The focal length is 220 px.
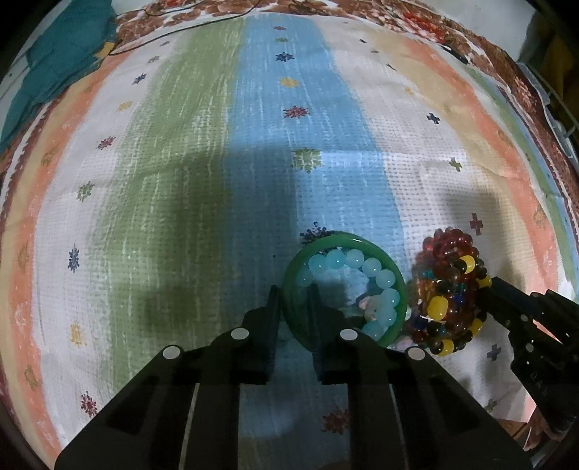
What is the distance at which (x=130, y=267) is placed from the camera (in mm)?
112

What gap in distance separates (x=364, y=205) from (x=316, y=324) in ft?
0.281

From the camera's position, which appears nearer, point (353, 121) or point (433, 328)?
point (433, 328)

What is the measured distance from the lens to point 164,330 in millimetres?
104

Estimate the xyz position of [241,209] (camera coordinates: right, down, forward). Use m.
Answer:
(-0.032, -0.018, 0.133)

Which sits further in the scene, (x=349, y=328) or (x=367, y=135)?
(x=367, y=135)

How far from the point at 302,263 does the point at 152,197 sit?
11.1 centimetres

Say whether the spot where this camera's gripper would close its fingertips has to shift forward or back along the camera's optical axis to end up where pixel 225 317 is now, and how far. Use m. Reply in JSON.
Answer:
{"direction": "back", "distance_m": 0.018}

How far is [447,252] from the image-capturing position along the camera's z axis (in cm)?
11.8

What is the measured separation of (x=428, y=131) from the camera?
16.7 centimetres

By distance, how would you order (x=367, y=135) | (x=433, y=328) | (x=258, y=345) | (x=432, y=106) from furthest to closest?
(x=432, y=106) → (x=367, y=135) → (x=433, y=328) → (x=258, y=345)

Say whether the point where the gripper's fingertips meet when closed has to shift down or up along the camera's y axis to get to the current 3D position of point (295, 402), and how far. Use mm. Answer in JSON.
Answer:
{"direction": "down", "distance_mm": 57}

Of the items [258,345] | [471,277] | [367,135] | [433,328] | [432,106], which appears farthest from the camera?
[432,106]

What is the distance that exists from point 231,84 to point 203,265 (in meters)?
0.174

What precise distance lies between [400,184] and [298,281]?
0.334 ft

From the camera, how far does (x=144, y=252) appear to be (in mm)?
117

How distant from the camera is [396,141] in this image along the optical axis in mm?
159

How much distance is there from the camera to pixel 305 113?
16.3 cm

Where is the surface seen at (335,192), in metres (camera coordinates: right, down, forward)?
(0.027, -0.030, 0.141)

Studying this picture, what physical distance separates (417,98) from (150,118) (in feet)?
0.925

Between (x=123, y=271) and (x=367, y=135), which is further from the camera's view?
(x=367, y=135)

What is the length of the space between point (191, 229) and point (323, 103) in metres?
0.151

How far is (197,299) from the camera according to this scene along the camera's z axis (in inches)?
4.46

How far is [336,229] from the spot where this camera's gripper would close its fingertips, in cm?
4.8

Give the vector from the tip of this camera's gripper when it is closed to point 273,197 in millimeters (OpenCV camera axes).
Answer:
(-12, -61, 7)

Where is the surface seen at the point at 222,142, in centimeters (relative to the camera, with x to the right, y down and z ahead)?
(-5.3, -7.1, 14.9)

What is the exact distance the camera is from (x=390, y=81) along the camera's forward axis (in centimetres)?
19.5
